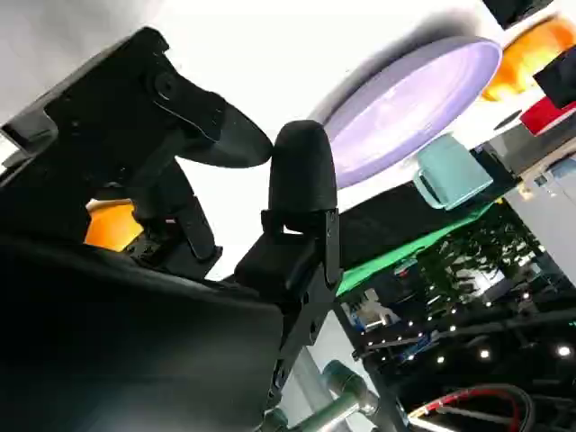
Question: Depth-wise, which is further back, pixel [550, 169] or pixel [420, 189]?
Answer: pixel [550, 169]

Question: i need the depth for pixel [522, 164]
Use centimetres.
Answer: 197

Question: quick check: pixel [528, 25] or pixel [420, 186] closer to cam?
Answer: pixel [528, 25]

